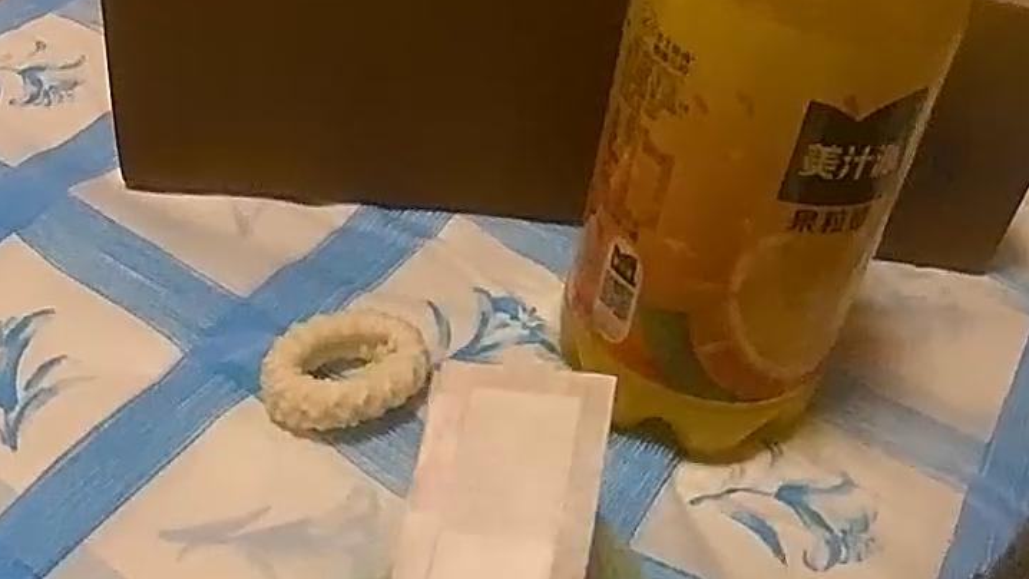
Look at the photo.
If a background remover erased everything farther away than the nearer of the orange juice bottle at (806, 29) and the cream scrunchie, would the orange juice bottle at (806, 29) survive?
yes
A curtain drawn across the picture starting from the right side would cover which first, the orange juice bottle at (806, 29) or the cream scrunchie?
the orange juice bottle
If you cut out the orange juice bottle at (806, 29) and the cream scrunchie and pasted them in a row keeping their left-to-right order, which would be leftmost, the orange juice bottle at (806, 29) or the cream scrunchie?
the cream scrunchie
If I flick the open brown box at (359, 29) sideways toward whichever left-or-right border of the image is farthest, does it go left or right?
right
